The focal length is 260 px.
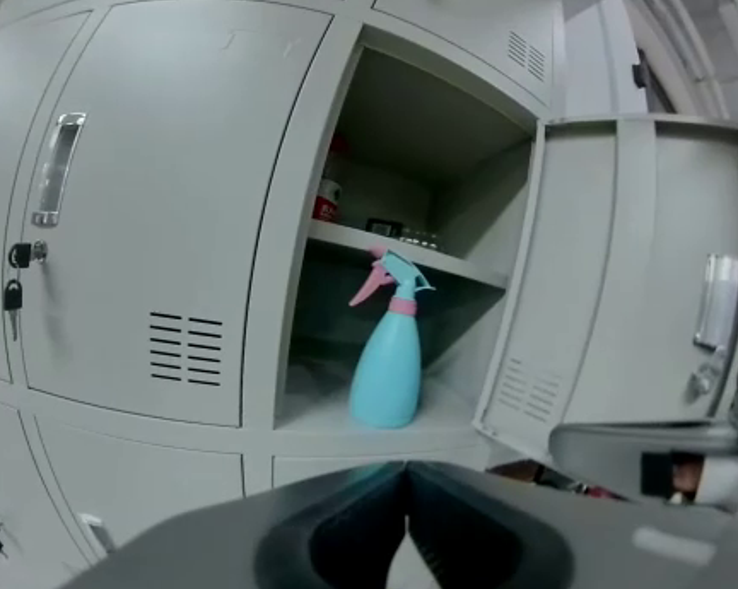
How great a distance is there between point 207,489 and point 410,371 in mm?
260

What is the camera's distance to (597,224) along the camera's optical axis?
8.55 inches

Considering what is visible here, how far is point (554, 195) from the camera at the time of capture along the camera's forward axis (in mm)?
263

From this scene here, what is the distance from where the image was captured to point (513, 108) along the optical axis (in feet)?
0.879

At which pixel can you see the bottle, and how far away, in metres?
(393, 350), 0.272 metres

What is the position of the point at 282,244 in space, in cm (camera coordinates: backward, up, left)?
(-21.3, 4.2, 7.2)

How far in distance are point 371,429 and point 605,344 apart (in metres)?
0.263

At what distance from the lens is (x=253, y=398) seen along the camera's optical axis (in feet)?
0.705

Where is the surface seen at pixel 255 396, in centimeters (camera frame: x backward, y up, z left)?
(-21.5, -9.0, 10.5)

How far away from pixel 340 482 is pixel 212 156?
0.246 m

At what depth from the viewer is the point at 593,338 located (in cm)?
20.4

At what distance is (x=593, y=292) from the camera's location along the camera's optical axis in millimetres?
212

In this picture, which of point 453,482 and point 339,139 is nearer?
point 453,482

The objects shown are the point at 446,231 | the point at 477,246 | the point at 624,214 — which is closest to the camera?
the point at 624,214

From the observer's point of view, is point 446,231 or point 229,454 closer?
point 229,454

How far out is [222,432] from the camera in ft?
0.683

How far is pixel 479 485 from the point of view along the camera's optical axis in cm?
6.6

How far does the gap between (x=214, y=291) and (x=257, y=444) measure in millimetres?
150
